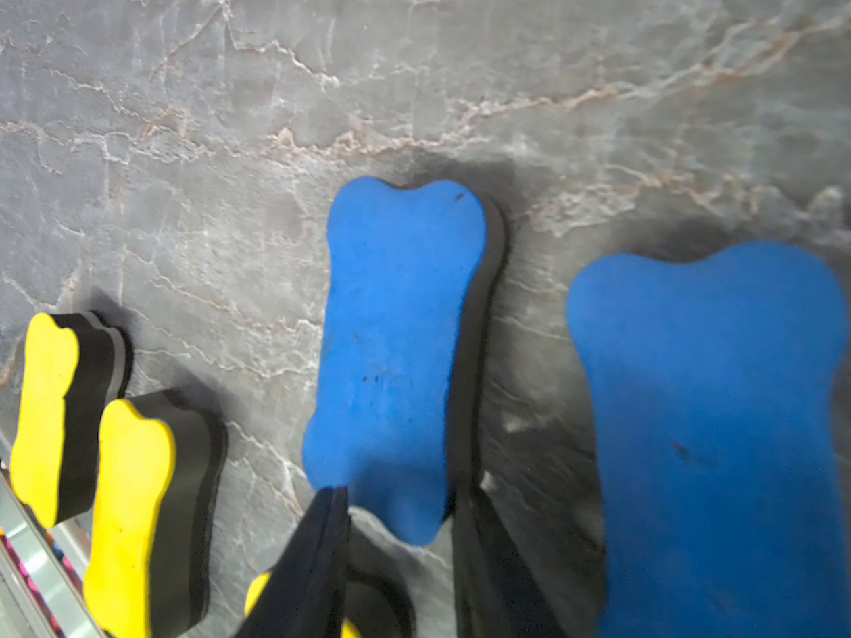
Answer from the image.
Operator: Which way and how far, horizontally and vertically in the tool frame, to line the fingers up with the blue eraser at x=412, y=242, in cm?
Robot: Right by 0.3 cm, up by 5.0 cm.
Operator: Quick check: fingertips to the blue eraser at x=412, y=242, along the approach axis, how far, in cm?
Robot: 2.1 cm.
